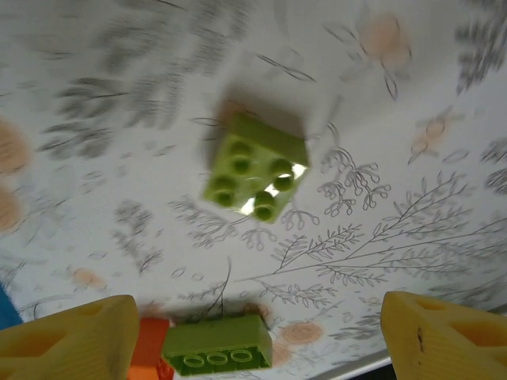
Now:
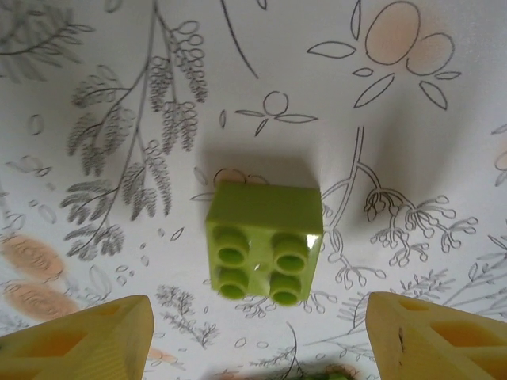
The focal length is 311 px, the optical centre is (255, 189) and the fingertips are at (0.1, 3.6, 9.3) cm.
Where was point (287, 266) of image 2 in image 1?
[277, 186]
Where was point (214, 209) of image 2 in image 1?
[236, 127]
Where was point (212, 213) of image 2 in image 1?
[235, 130]
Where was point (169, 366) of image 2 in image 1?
[94, 292]
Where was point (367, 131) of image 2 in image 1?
[343, 101]
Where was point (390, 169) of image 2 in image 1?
[350, 134]
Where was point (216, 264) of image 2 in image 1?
[220, 174]
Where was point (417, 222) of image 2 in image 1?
[353, 181]
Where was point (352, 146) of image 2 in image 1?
[330, 109]
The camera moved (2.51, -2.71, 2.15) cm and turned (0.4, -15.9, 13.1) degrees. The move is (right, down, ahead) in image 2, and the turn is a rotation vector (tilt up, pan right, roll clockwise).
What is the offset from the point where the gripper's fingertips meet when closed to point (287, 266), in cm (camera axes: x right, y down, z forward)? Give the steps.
In image 1: (277, 186)
Lens distortion: small
Without the rotation = (277, 186) rotated by (-0.4, 15.9, -13.1) degrees = (366, 173)
Parallax in y = 173 − 266 = -93 px
Pixels from centre = 173 − 189 = -16 px
Depth = (focal length × move down − pixels from centre × move ahead) ÷ parallax = (311 × (-2.71) − (-16) × 2.15) ÷ (-93) = (-842.81 − (-34.4)) ÷ (-93) = -808.41 ÷ (-93) = 8.7 cm
Right of the camera = (x − centre x) × depth ÷ focal length = (287 − 255) × 8.7 ÷ 311 = 0.9 cm
Down from the camera = (y − centre y) × depth ÷ focal length = (266 − 189) × 8.7 ÷ 311 = 2.2 cm
From the fingertips = (right, down, depth) − fingertips = (0.9, 2.2, 8.7) − (0.1, 3.6, 9.3) = (0.8, -1.4, -0.6) cm
If I closed now, would that point be between the fingertips? maybe
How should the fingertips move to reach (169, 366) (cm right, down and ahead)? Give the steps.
In image 1: (94, 292)
Lens distortion: small
Without the rotation = (94, 292) rotated by (-0.4, 15.9, -13.1) degrees = (215, 307)
Parallax in y = 307 − 366 = -59 px
Pixels from centre = 307 − 189 = 118 px
Depth = (focal length × move down − pixels from centre × move ahead) ÷ parallax = (311 × (-2.71) − 118 × 2.15) ÷ (-59) = (-842.81 − 253.7) ÷ (-59) = -1096.51 ÷ (-59) = 18.6 cm
Right of the camera ≈ -5.3 cm
Down from the camera ≈ 10.7 cm
From the fingertips = (right, down, depth) − fingertips = (-5.3, 10.7, 18.6) − (0.1, 3.6, 9.3) = (-5.4, 7.1, 9.3) cm
If I closed now, would that point be between the fingertips? no
